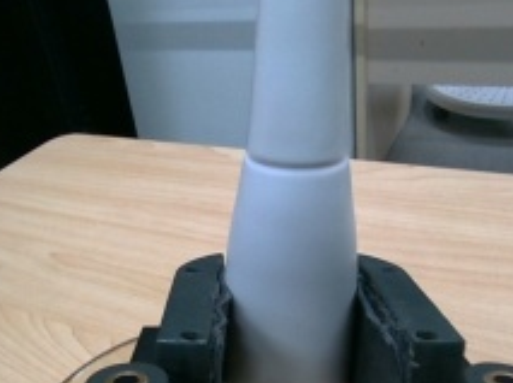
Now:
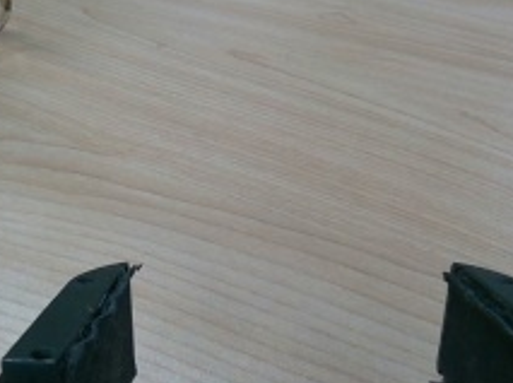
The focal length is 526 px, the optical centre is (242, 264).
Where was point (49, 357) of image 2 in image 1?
on the gripper
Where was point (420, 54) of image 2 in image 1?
out of view
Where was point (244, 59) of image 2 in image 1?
out of view
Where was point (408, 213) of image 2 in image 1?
out of view
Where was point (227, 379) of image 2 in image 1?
out of view
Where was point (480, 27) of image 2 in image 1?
out of view
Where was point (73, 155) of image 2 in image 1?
out of view
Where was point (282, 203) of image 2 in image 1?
out of view
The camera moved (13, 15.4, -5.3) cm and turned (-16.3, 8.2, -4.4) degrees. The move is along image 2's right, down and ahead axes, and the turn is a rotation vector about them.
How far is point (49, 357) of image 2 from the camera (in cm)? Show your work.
Match in image 1: it moves with the camera, so can't triangulate
Depth by eye ≈ 6.9 cm
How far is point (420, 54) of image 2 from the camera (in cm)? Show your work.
Match in image 1: out of view, so can't triangulate
Depth by eye ≈ 26.8 cm
